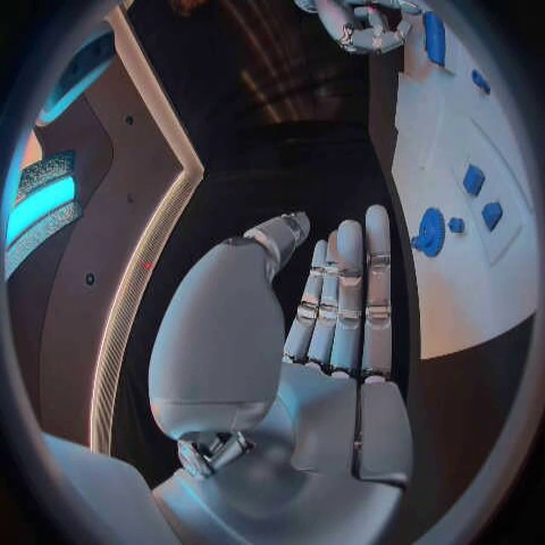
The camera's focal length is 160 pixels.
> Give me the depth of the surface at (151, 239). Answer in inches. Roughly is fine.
Roughly 43 inches.
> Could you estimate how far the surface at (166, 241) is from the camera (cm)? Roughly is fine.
121 centimetres.
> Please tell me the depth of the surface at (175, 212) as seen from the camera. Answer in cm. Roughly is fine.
Around 127 centimetres.
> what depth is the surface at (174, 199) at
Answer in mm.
Looks like 1250 millimetres.
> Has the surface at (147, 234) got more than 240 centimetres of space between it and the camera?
nope
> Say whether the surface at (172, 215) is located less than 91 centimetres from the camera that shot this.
nope
